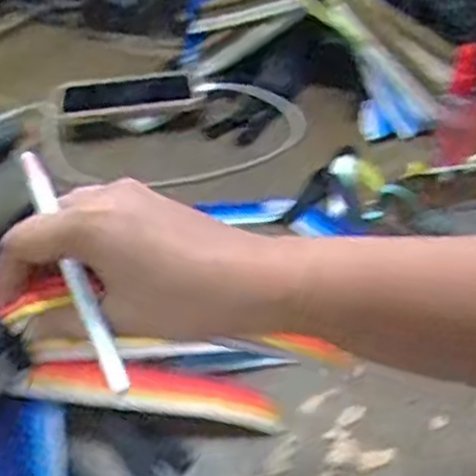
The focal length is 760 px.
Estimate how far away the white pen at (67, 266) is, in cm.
33.6
